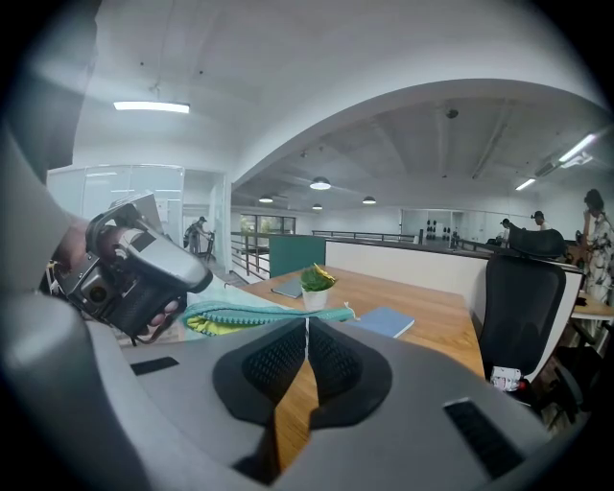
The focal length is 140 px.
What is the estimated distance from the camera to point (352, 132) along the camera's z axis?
2.827m

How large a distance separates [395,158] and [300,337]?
16.981 feet

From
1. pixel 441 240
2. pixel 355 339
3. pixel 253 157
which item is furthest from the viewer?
pixel 441 240

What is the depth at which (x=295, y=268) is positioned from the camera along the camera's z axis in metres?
1.336

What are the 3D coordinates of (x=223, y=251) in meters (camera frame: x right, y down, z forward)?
(-1.955, 0.128, 3.049)

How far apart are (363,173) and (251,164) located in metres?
3.925

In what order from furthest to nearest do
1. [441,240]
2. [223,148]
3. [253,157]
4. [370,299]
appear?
[441,240] > [223,148] > [253,157] > [370,299]

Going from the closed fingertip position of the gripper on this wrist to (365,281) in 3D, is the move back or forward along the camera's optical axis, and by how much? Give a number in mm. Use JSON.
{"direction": "forward", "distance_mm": 712}

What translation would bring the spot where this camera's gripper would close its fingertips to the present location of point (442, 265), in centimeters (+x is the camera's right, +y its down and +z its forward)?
(72.5, 4.9, 49.9)

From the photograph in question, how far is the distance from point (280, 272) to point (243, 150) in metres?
2.712

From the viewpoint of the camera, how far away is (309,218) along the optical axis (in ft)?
18.841

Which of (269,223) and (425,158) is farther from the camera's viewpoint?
(269,223)

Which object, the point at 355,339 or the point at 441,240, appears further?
the point at 441,240

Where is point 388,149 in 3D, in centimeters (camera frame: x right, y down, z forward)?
(218.0, -265.4, 322.7)

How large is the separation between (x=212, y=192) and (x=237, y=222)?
69.93 inches

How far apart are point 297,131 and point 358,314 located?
183.0 cm

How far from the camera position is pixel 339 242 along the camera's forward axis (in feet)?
3.520

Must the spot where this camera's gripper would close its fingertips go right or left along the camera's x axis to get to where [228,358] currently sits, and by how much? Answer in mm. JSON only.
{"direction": "left", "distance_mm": 28}

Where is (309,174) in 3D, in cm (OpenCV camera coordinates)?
(4.2, -247.5, 466.0)

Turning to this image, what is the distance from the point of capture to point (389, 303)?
0.551 metres

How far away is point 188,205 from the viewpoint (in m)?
2.775

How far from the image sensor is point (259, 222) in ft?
16.572

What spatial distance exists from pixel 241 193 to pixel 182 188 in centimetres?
241.7

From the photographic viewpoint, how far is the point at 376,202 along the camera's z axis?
5265mm

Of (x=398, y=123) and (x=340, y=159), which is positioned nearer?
(x=398, y=123)

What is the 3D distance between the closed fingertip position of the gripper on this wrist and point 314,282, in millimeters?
403

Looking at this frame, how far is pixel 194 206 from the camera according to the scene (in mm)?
2903
